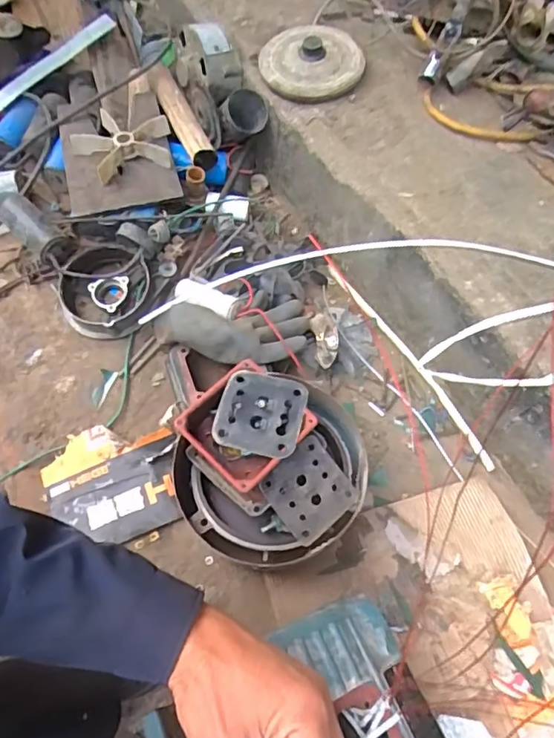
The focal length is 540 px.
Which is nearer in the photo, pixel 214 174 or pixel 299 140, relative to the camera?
pixel 299 140

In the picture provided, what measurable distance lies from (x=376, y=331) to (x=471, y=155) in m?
0.247

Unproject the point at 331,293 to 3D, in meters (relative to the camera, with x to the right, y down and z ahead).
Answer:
(0.078, -0.107, 0.764)

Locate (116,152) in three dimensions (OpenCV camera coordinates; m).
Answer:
(-0.227, -0.306, 0.761)

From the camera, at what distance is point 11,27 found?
0.892 metres

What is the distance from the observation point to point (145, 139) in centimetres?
78.5

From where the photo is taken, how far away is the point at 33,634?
0.997 ft

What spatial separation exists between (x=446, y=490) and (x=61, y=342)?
1.743 ft

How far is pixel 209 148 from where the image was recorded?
80.4cm

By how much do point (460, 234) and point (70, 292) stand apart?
516mm

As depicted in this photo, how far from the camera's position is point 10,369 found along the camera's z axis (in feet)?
2.368

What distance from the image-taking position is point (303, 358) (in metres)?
0.708

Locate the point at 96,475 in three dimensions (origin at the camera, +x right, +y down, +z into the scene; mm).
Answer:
(-216, 127, 641)

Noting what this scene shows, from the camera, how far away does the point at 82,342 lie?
732mm

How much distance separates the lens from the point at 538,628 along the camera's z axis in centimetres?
55.1

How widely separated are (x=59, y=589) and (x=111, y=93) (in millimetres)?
810

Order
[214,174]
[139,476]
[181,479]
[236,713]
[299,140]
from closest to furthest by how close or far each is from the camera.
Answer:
1. [236,713]
2. [181,479]
3. [139,476]
4. [299,140]
5. [214,174]

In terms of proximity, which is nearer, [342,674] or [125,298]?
[342,674]

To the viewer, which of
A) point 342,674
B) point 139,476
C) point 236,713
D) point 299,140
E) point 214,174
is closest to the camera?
point 236,713

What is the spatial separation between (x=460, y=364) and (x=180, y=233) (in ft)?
1.408

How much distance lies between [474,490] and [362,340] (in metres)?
0.234

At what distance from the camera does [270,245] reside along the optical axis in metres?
0.800

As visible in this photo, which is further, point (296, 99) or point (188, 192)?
point (188, 192)
